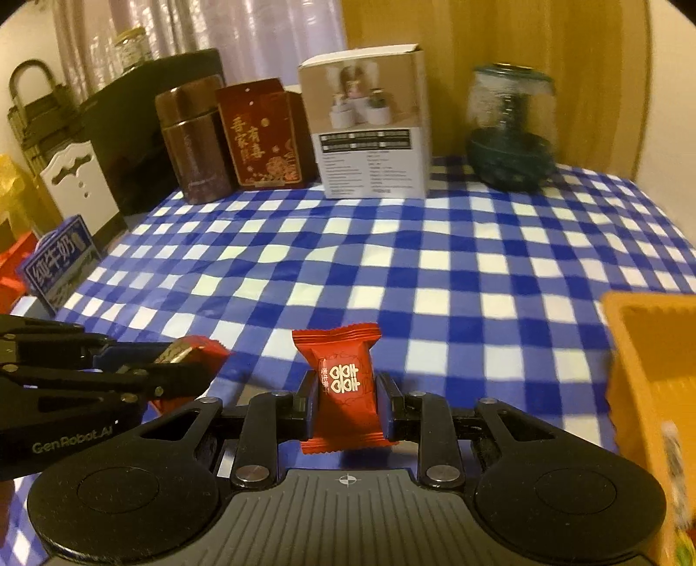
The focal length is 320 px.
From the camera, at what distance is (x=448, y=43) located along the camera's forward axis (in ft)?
1.116

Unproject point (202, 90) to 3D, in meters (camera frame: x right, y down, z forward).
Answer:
(-0.208, -0.306, 0.372)

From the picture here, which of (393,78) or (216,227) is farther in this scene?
(216,227)

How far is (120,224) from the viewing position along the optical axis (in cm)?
118.9

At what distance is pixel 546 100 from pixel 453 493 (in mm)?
425

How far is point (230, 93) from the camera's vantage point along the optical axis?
0.360 meters

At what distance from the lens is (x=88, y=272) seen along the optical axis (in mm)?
687

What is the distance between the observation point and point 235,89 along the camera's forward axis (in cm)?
35.4

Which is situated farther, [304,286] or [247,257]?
[247,257]

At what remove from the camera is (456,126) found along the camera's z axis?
1.411 feet

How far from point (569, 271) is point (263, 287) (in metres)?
0.293

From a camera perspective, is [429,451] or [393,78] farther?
[393,78]

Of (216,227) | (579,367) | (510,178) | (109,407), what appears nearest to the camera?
(109,407)

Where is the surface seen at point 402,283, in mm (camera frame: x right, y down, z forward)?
(49, -14, 277)

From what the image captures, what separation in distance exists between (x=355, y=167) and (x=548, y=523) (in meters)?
0.394

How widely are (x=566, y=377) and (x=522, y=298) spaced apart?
3.16 inches

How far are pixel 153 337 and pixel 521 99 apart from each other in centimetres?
47.3

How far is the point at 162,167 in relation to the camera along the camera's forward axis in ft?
2.166

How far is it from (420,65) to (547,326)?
0.313m

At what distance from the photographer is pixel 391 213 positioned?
36.5 centimetres

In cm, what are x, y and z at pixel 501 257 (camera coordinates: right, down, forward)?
(14.8, -4.0, 28.2)

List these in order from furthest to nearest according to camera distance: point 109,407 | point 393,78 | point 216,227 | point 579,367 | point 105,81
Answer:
point 105,81, point 216,227, point 393,78, point 579,367, point 109,407

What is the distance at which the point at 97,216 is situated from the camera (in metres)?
1.058
